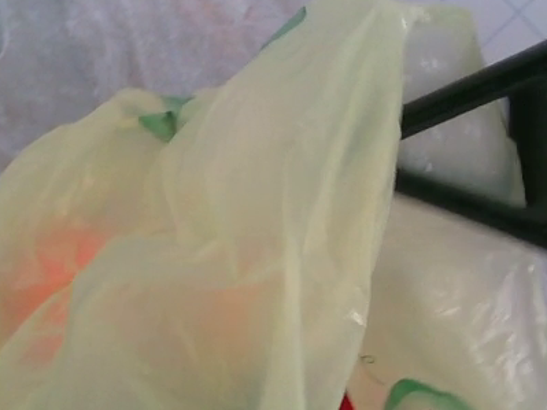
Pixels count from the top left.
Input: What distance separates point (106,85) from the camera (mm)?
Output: 378 millimetres
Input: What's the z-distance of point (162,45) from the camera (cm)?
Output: 43.0 centimetres
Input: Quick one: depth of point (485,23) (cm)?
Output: 58.0 centimetres
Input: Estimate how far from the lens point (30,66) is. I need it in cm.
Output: 35.4 centimetres
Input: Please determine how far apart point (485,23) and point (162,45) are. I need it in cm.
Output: 35.7 centimetres
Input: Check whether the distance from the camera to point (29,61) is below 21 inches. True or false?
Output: True
